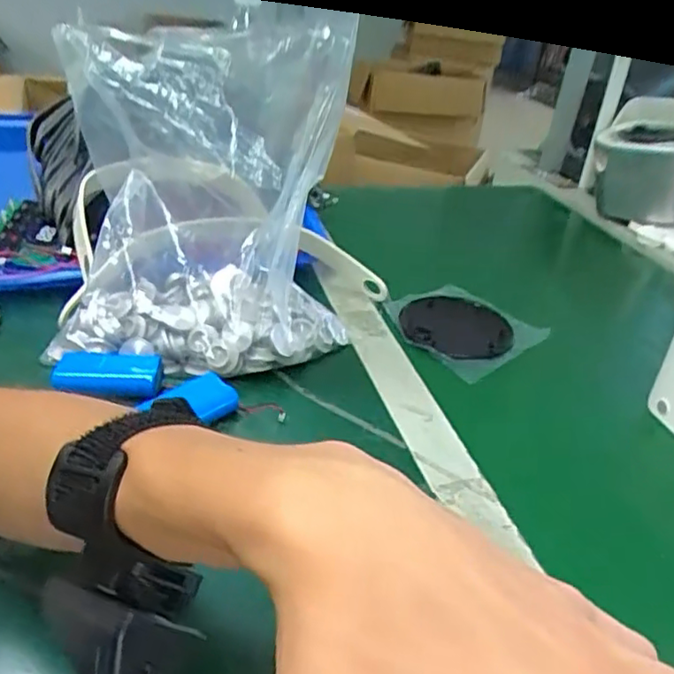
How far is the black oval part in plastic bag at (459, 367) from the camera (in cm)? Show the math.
Opposite edges: (383, 303), (550, 330)
Physical size ≈ 15.9 cm
Apparent size = √((550 - 383)² + (330 - 303)²) = 169 px
Focal length ≈ 620 px
Distance from the camera = focal length × physical size / apparent size = 620 × 15.9 / 169 = 58.3 cm
